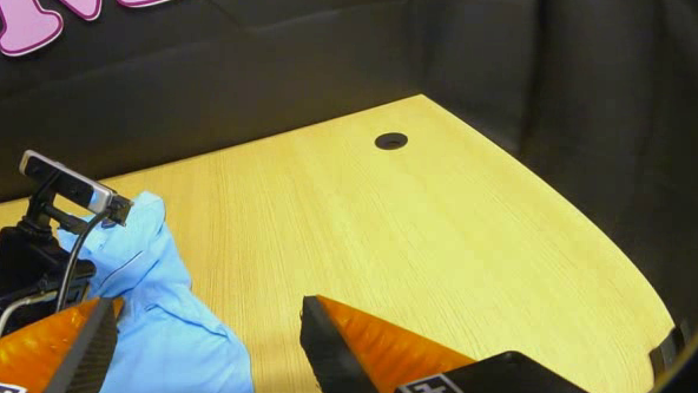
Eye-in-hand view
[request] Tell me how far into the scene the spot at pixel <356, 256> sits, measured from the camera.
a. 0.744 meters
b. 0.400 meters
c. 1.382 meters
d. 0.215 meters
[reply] b.
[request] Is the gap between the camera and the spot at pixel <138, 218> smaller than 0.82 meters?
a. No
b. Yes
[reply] b.
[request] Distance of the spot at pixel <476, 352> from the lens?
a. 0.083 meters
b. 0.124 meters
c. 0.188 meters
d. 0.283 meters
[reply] d.
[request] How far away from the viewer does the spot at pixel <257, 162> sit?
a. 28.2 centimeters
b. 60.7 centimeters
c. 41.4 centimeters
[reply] b.
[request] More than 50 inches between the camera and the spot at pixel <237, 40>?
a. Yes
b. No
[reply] b.
